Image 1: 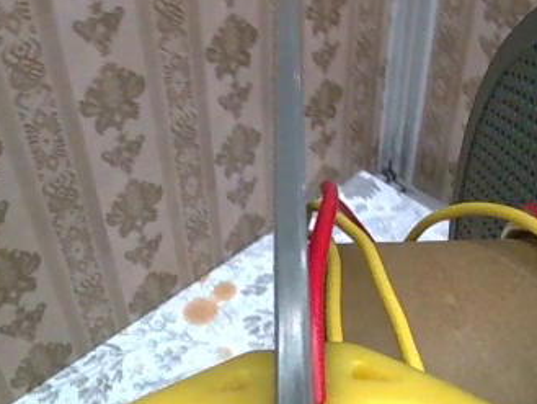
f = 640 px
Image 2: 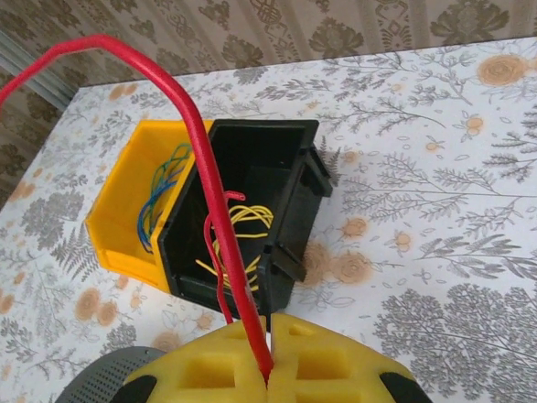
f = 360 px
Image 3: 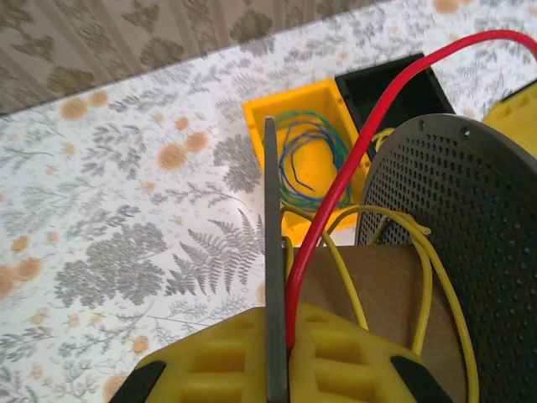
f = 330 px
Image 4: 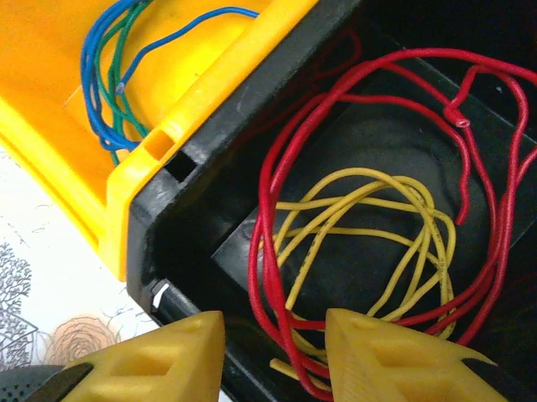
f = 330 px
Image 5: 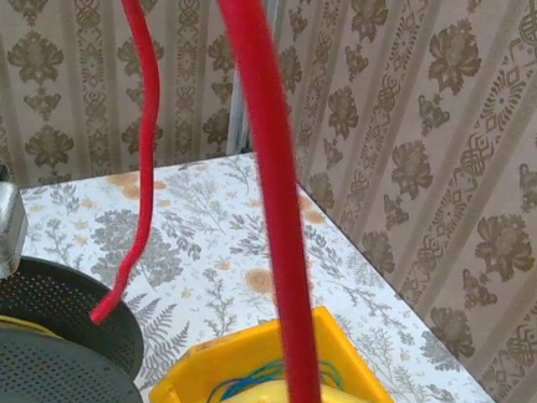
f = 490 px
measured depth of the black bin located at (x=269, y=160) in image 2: 0.398 metres
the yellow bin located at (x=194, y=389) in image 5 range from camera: 0.444 metres
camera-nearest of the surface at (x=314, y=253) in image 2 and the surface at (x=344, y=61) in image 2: the surface at (x=314, y=253) in image 2
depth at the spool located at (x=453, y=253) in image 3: 0.122 metres
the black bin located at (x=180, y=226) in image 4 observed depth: 0.100 metres
